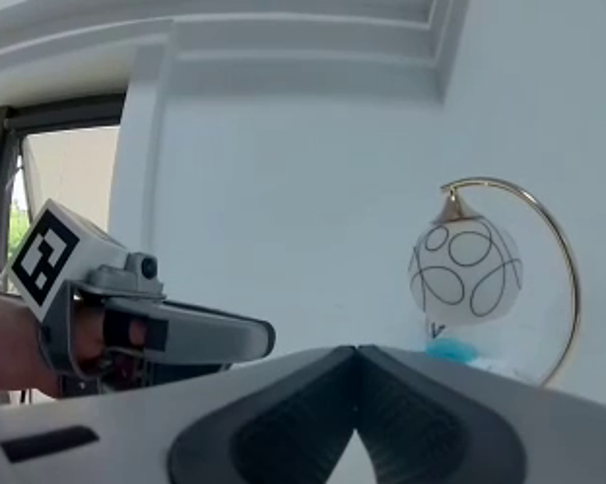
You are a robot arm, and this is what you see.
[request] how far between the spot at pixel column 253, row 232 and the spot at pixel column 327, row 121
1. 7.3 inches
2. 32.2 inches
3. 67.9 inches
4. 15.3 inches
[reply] 4
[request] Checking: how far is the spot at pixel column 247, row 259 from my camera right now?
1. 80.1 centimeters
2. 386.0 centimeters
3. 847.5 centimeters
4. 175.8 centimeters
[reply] 1
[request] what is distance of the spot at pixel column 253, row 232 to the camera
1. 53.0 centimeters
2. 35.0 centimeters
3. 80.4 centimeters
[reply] 3
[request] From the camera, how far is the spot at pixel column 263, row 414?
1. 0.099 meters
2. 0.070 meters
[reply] 2
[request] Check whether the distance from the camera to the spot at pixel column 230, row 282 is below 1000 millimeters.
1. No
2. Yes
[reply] 2
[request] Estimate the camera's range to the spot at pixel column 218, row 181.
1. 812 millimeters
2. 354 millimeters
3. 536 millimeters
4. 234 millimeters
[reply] 1
